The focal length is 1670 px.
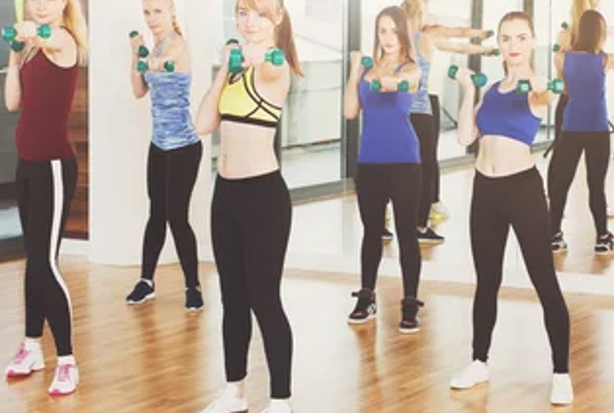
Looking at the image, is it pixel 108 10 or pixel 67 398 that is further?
pixel 108 10

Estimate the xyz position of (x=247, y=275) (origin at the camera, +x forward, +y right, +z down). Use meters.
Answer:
(5.68, -0.20, 0.23)

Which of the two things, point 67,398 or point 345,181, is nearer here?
point 67,398

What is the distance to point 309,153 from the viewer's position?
33.3ft

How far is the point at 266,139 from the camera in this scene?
18.4 ft

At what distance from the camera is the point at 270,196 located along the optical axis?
5573 mm

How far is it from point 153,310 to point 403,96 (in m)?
1.78

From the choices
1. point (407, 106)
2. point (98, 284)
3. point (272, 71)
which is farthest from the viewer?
point (98, 284)

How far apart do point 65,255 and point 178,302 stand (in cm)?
181

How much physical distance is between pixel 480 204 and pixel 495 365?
1.00 metres

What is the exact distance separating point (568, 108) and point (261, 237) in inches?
159

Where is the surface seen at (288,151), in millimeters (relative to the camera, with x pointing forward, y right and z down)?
(10117, -112, -331)

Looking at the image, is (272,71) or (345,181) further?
(345,181)

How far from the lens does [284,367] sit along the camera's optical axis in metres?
5.75

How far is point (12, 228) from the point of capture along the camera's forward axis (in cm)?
1013

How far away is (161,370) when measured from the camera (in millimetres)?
6874

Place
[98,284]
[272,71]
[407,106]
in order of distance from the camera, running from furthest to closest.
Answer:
[98,284] > [407,106] > [272,71]

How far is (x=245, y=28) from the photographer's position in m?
5.64

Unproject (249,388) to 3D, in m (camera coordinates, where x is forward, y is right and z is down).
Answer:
(6.55, -0.22, 0.71)

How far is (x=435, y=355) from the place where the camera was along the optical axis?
720 centimetres

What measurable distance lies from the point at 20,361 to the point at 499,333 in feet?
7.33

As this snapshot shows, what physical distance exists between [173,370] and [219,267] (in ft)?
4.28

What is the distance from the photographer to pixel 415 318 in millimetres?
7696
